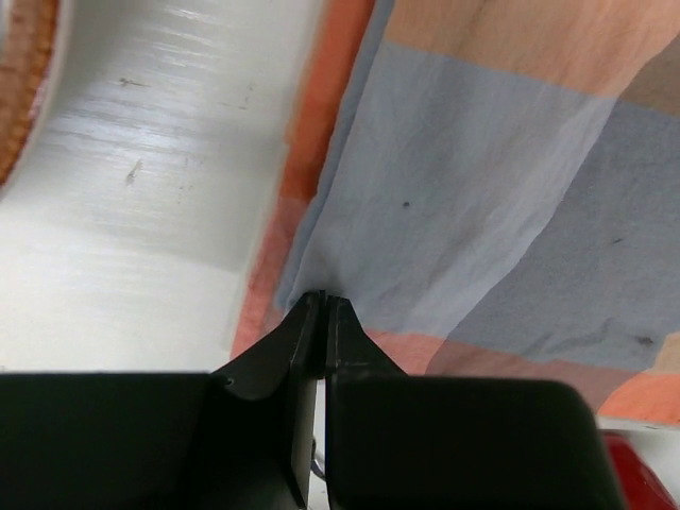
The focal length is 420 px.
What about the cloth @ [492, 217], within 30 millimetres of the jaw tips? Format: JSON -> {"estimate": false}
